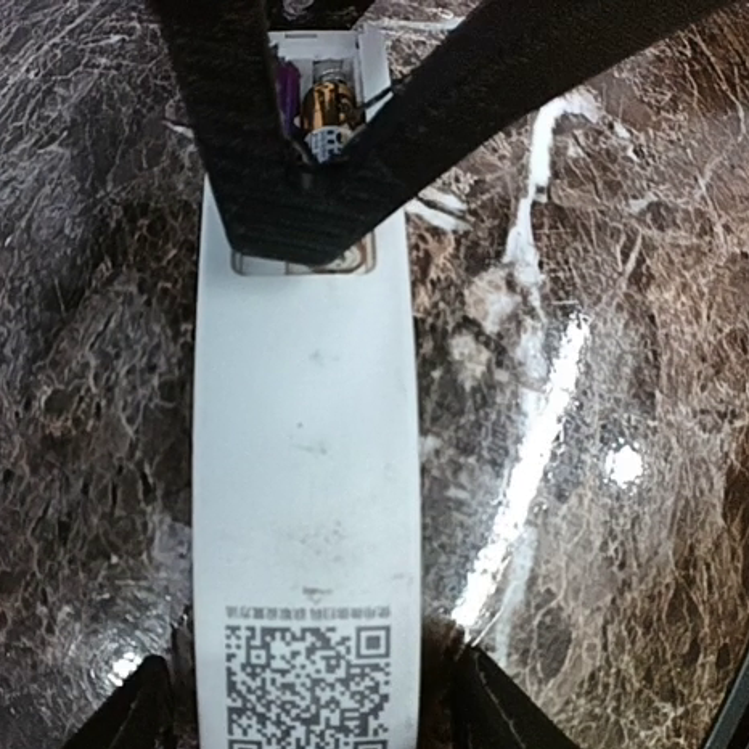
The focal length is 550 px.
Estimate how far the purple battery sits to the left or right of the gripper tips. 0.2 inches to the left
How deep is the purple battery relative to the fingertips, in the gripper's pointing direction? 2.0 inches
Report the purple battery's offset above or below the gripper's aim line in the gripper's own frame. 4.1 inches up
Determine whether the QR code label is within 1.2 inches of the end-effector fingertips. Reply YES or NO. YES
